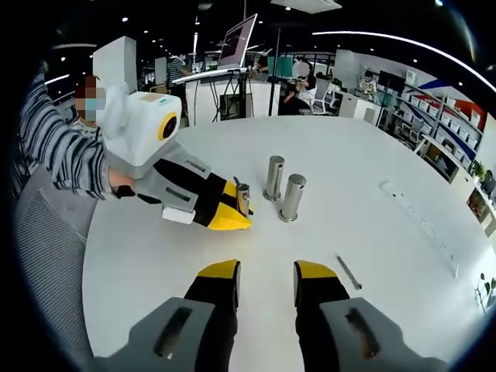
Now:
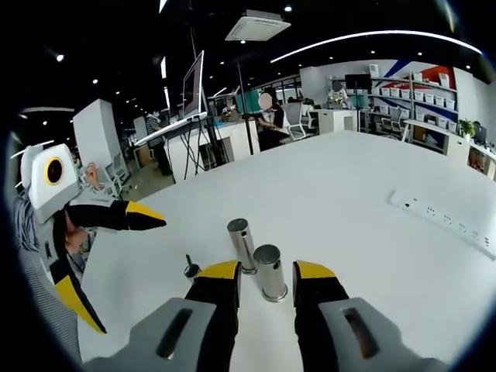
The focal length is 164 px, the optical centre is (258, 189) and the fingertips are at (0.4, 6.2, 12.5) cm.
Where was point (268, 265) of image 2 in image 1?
[297, 185]
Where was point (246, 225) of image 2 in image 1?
[282, 161]
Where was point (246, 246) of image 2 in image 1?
[277, 177]
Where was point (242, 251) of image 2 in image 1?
[273, 179]
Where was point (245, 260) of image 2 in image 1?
[271, 188]
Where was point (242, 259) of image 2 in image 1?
[270, 186]
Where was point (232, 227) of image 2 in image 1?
[274, 158]
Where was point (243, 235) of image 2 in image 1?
[279, 167]
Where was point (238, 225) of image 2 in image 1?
[277, 159]
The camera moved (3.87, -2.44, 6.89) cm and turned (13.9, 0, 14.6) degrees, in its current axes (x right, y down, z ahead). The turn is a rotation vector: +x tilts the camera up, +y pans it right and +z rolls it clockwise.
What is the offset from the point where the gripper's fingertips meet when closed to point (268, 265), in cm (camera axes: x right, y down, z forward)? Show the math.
In image 1: (297, 185)
Lens distortion: too large to triangulate
Depth ~ 10.3 cm
Right of the camera ~ 0.7 cm
Down from the camera ~ 5.2 cm
Offset = (right, down, depth) - fingertips = (0.7, 5.2, 10.3) - (0.4, 6.2, 12.5) = (0.3, -1.0, -2.2) cm
Is that point where the fingertips would close? yes
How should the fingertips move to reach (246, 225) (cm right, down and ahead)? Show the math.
In image 1: (282, 161)
Lens distortion: small
Without the rotation = (282, 161) rotated by (-13.9, 0, -14.6) degrees = (279, 196)
Disparity in x = 279 - 246 = 33 px
Pixels from centre = 279 - 258 = 21 px
Depth = (focal length * move right - pixels from centre * move ahead) / disparity = (164 * 3.87 - 21 * 6.89) / 33 = (634.68 - 144.69) / 33 = 489.99 / 33 = 14.8 cm
Right of the camera ~ -1.1 cm
Down from the camera ~ 3.4 cm
Offset = (right, down, depth) - fingertips = (-1.1, 3.4, 14.8) - (0.4, 6.2, 12.5) = (-1.5, -2.8, 2.3) cm
Is that point where the fingertips would close? no
